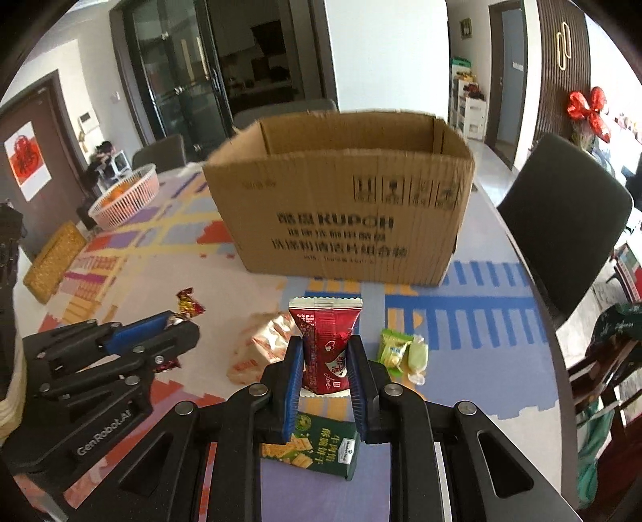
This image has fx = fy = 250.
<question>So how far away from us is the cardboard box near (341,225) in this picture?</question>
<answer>21.2 centimeters.</answer>
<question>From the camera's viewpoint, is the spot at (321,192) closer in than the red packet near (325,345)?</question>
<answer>No.</answer>
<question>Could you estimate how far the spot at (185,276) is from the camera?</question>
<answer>31.8 centimeters.</answer>
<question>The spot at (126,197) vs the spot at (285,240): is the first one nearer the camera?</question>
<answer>No.</answer>
